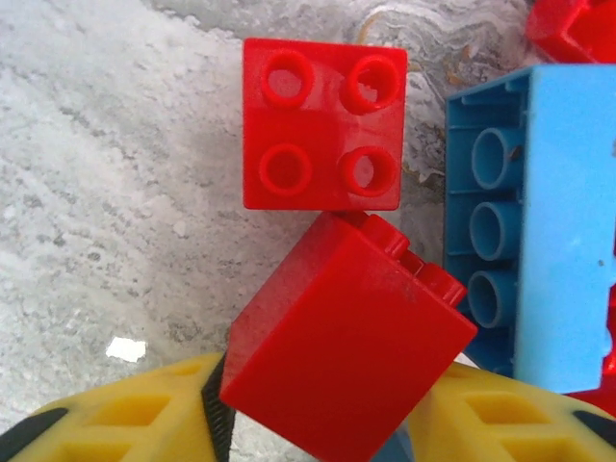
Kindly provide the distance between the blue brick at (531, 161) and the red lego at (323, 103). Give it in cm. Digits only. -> 4
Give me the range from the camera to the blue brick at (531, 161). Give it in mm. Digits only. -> 67
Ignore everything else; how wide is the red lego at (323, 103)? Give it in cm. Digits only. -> 3
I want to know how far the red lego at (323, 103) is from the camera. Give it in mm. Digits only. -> 67
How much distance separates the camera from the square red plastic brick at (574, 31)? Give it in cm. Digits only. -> 8
